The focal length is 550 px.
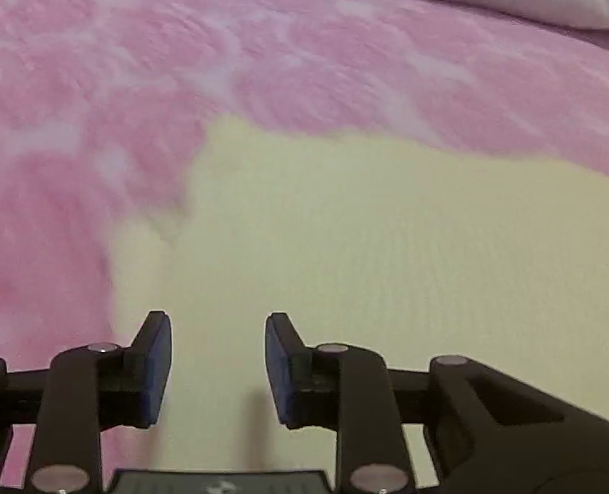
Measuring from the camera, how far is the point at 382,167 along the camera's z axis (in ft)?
1.159

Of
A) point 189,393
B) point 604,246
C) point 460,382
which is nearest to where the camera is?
point 460,382

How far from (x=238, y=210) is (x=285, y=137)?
0.094m

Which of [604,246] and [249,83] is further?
[249,83]

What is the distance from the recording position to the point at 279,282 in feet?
0.845

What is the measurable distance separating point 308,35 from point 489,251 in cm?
29.6

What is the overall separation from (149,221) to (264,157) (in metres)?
0.088

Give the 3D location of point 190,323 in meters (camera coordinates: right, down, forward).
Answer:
(-0.048, 0.033, 0.230)

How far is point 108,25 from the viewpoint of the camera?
441 millimetres

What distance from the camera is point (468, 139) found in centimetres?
43.0

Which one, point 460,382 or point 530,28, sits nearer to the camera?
point 460,382

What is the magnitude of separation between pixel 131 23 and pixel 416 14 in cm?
33.5

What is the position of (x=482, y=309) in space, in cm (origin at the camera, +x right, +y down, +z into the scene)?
(9.2, 3.2, 27.2)

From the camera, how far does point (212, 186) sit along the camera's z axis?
0.309m

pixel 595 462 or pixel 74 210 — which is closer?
pixel 595 462

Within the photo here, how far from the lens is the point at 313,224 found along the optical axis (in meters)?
0.293

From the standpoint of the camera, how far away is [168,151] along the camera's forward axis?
334mm

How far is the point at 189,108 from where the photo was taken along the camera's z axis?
0.372m

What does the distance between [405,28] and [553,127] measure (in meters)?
0.194

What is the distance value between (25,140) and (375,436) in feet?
1.019

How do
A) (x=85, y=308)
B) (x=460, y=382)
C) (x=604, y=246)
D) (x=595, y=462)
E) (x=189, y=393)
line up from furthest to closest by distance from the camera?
(x=604, y=246) → (x=85, y=308) → (x=189, y=393) → (x=460, y=382) → (x=595, y=462)

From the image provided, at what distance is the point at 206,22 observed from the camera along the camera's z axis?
0.474 metres

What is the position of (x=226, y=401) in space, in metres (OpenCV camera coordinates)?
(-0.029, 0.060, 0.206)
